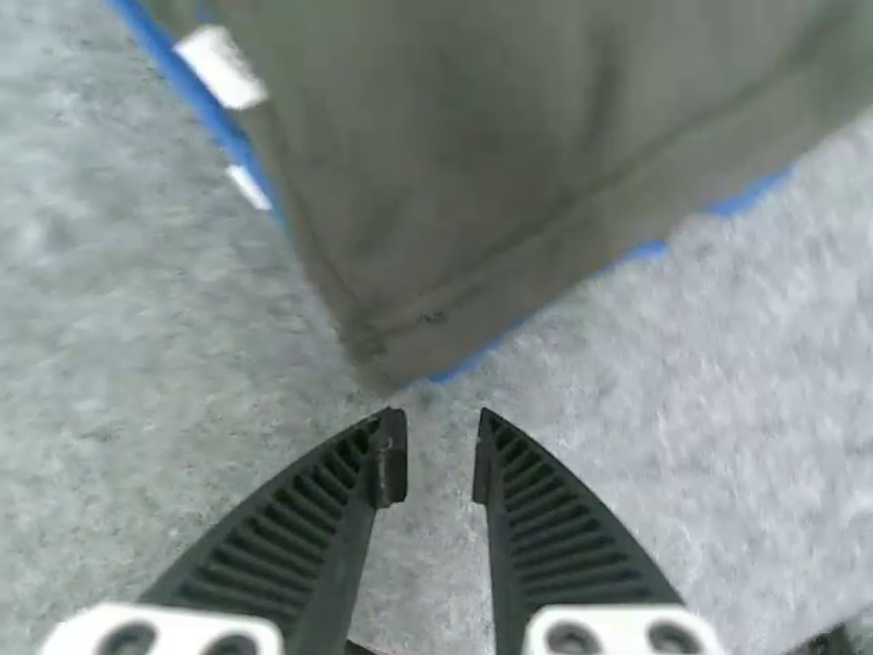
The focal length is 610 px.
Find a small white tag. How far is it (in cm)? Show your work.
Location: (210, 51)
Edge pixels: (204, 84), (243, 54)
Apparent size = √((243 − 204)² + (84 − 54)²) = 49 px
Actual size ≈ 1.0 cm
Depth = focal length × actual size / apparent size = 610 × 1.0 / 49 = 12.4 cm
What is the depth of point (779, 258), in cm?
21.4
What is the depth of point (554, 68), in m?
0.15
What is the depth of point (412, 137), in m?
0.14
